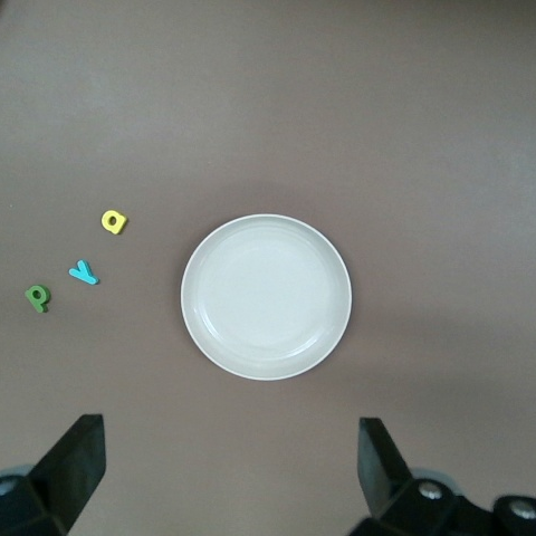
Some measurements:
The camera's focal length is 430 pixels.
Check whether the width of the empty beige plate is under 30 cm.
Yes
depth of the empty beige plate
[cm] Use a full sentence.
From where the picture was taken, the empty beige plate is about 52.5 cm away.
